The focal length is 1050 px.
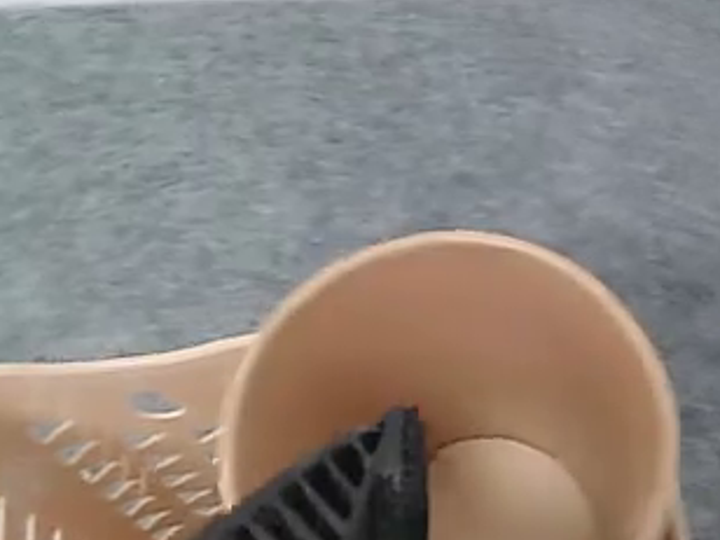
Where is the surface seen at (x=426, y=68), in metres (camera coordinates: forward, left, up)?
(0.462, -0.029, 0.088)

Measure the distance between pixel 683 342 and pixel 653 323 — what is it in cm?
1.3

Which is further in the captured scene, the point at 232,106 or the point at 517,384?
the point at 232,106

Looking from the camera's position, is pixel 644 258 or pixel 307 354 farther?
pixel 644 258

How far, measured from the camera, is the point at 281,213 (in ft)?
1.423

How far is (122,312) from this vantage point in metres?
0.420

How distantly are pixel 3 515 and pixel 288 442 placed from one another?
3.06 inches

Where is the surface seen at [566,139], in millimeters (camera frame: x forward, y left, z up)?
(434, -86, 55)

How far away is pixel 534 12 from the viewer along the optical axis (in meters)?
0.471

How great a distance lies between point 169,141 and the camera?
459 mm

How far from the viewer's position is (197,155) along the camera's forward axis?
0.453 meters

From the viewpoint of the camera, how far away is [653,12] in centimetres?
46.3

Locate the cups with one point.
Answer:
(450, 438)

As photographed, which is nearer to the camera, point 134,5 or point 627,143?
point 627,143

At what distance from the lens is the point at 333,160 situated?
0.444m

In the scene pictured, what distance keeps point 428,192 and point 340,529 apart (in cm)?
32.5

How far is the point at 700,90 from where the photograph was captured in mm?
439

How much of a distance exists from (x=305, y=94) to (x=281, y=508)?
36.6 centimetres
